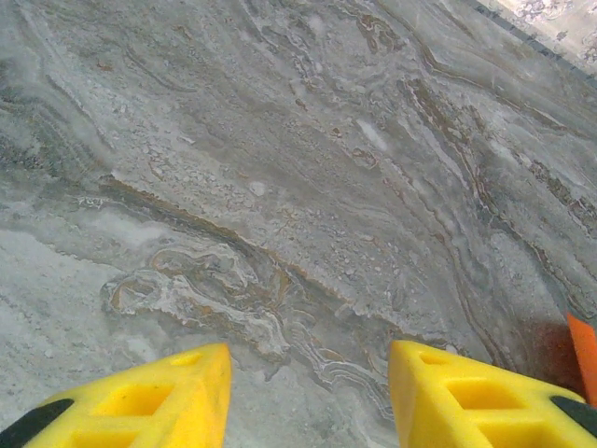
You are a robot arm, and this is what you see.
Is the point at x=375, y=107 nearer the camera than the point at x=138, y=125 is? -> No.
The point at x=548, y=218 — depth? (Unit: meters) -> Roughly 0.355 m.
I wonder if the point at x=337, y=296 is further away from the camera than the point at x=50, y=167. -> Yes.
